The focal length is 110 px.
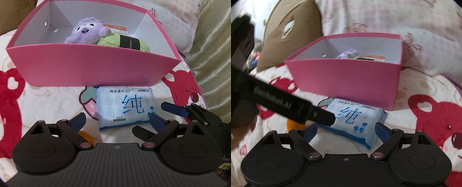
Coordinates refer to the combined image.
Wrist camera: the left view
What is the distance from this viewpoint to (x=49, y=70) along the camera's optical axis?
0.137 meters

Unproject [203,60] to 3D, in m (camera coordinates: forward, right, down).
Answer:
(0.536, 0.585, -0.193)

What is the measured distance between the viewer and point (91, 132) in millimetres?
167

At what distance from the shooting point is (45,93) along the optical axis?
0.563 ft

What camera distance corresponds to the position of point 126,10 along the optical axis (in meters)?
0.239

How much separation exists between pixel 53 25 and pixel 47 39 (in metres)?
0.058

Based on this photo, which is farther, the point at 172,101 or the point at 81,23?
the point at 172,101

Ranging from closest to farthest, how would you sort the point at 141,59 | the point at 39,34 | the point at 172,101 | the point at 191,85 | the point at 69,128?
the point at 69,128 → the point at 141,59 → the point at 39,34 → the point at 172,101 → the point at 191,85

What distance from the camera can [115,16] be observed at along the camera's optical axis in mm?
255

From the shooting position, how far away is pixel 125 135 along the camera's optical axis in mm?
179

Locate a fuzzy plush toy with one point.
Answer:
(85, 33)

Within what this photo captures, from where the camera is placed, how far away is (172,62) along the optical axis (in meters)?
0.164

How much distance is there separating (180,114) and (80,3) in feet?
1.112

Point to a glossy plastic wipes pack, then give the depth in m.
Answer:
[124, 108], 0.186 m

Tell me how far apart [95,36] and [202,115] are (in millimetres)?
251

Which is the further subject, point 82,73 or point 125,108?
point 125,108

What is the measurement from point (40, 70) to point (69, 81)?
57 millimetres

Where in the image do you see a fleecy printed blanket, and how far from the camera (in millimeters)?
(43, 100), 165 millimeters

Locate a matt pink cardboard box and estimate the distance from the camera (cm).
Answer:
(92, 69), 15.4 cm

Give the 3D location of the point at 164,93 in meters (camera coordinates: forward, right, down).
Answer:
(0.252, 0.120, 0.012)

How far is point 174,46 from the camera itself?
0.178 metres
